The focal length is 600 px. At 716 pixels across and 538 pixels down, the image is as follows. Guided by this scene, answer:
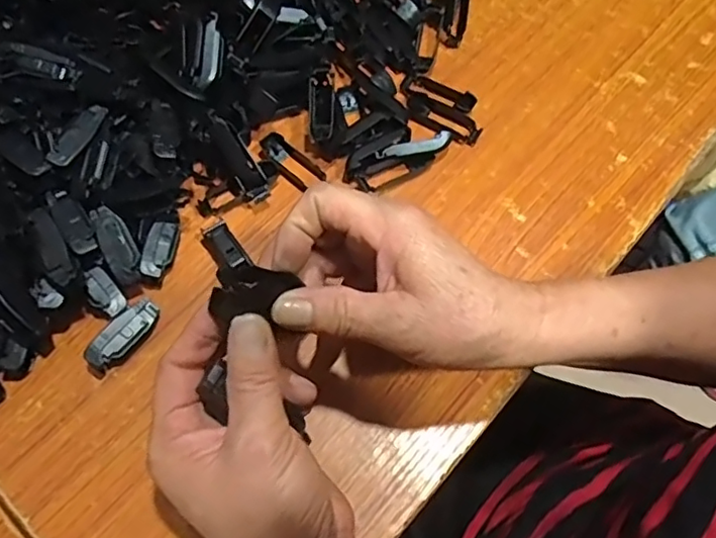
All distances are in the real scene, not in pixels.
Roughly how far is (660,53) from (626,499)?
1.118 ft

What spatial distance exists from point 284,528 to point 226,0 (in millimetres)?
367

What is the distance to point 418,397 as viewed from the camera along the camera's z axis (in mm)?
347

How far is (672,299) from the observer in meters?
0.294

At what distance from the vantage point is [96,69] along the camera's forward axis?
0.400m

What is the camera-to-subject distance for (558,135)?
1.404 ft

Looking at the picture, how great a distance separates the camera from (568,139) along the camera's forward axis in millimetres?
427

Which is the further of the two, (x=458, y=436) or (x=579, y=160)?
(x=579, y=160)

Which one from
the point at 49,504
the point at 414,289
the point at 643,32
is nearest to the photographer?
the point at 414,289

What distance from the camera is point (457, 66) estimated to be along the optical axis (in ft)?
1.499

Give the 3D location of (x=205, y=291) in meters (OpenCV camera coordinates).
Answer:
(-0.095, 0.014, 0.372)

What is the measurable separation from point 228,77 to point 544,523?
1.170ft

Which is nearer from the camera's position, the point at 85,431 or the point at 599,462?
the point at 85,431

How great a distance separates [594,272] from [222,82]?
279mm

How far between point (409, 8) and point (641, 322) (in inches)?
11.49

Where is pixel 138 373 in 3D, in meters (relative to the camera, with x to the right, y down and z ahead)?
(-0.129, 0.062, 0.352)

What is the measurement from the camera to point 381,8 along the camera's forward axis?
45.1cm

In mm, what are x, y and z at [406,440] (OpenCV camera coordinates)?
(27, 97, 339)

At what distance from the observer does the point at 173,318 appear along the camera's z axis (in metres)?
0.364

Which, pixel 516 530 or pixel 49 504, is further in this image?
pixel 516 530

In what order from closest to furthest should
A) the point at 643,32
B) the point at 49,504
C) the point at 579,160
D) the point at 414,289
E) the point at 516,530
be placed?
the point at 414,289, the point at 49,504, the point at 516,530, the point at 579,160, the point at 643,32

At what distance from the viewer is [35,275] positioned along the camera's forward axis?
0.334 meters

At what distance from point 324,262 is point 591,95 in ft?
0.864
